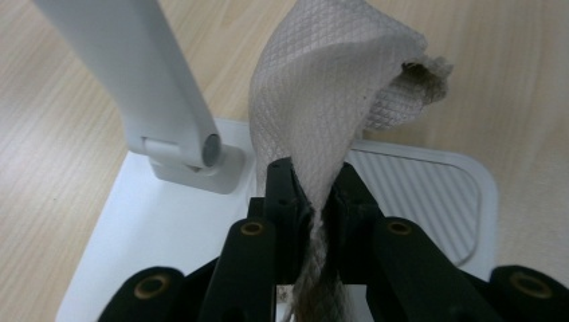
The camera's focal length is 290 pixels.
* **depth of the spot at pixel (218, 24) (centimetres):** 20.5
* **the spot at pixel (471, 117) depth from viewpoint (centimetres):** 13.9
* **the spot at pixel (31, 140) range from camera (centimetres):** 20.3
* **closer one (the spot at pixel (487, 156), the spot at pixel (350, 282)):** spot at pixel (350, 282)
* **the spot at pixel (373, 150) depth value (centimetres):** 14.2
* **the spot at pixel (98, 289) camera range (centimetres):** 13.2
